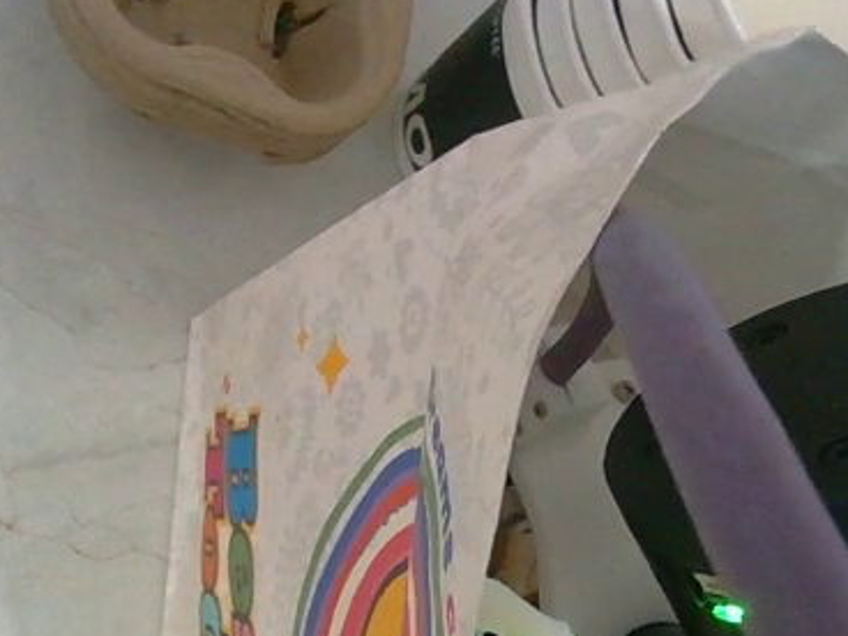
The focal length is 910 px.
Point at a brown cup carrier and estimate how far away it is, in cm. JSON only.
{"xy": [245, 21], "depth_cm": 30.5}
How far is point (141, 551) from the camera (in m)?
0.313
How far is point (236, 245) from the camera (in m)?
0.333
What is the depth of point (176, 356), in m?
0.321
